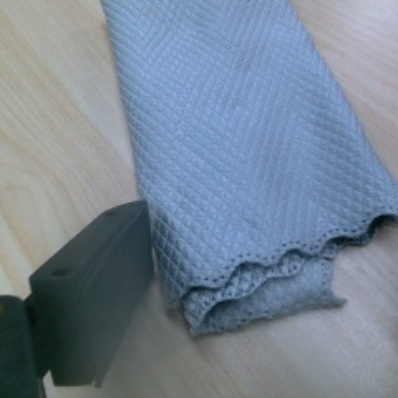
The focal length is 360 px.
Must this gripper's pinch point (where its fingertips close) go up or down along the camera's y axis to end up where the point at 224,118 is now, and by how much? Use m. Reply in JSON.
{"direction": "up", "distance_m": 0.032}

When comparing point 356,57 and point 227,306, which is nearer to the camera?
point 227,306

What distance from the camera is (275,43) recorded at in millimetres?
130

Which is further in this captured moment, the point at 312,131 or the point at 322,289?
the point at 312,131

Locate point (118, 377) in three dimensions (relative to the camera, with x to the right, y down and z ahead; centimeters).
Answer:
(-2.0, 4.5, 9.5)

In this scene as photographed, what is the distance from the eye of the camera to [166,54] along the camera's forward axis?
0.135 m

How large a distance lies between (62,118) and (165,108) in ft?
0.139

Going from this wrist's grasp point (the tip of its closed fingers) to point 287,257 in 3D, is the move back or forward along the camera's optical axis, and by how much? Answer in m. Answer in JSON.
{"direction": "back", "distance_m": 0.017}

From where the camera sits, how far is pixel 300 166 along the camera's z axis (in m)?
0.106

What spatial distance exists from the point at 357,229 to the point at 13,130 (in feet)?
0.406

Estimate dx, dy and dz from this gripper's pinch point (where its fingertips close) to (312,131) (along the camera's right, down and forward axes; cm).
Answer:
(0.9, -2.8, 0.2)

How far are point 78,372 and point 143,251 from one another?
0.099 ft

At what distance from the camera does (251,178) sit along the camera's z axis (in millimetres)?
105

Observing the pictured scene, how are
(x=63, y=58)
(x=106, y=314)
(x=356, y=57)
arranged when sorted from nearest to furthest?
(x=106, y=314)
(x=356, y=57)
(x=63, y=58)

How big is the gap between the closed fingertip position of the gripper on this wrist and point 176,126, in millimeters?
46

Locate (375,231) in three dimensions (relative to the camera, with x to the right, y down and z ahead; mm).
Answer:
(51, 9, 98)

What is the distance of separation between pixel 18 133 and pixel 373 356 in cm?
13.6

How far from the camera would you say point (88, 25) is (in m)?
0.167

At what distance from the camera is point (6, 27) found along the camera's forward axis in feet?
0.570

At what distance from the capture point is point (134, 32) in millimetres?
142

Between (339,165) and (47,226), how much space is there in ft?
0.299

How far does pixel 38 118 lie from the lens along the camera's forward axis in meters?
0.143

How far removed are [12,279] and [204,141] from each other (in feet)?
0.224

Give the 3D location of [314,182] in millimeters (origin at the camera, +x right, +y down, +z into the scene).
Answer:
(34, -5, 103)

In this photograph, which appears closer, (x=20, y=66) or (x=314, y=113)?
(x=314, y=113)

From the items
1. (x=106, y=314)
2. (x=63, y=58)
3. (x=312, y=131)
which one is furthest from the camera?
(x=63, y=58)

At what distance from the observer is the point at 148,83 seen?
5.11 inches
